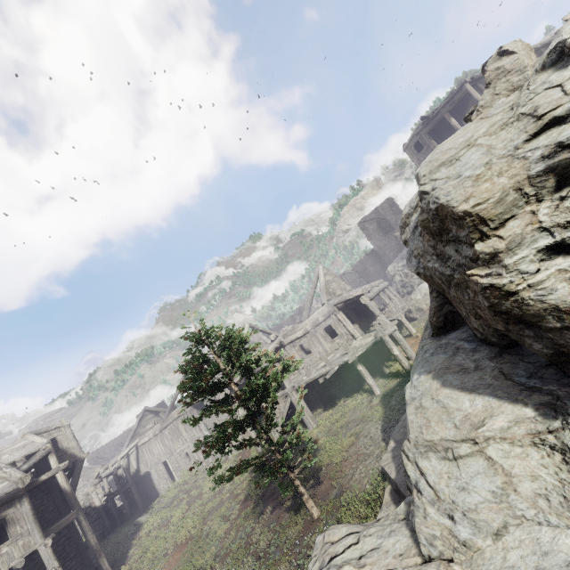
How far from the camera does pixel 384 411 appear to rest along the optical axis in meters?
13.1

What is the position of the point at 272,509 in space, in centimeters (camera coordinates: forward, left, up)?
(1193, 50, -941)

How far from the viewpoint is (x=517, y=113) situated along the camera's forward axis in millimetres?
3816

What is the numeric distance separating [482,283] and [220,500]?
19495mm

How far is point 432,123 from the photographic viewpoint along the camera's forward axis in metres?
25.9

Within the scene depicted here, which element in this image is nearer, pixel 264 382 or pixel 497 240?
pixel 497 240

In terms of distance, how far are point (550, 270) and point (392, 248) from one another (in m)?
40.1

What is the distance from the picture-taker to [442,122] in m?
27.3

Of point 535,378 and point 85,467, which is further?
point 85,467

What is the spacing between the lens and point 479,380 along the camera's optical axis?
4934mm

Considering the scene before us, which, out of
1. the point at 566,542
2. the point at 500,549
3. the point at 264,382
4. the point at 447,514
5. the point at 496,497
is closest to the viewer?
the point at 566,542

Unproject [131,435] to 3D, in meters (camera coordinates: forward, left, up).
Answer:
(33.81, 18.23, -17.80)

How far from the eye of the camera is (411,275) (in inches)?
1060

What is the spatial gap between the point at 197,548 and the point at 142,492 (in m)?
22.6

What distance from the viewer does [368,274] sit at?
4472 cm

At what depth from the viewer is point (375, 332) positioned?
17.6 m

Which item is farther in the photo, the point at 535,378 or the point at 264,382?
the point at 264,382

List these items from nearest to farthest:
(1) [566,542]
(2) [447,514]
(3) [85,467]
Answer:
(1) [566,542], (2) [447,514], (3) [85,467]

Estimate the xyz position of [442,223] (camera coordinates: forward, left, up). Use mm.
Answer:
(4344, -2396, 943)

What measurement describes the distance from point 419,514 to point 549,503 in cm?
179

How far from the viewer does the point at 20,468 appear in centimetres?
1616

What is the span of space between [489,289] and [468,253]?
0.58 meters

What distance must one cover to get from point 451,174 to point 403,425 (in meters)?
8.85
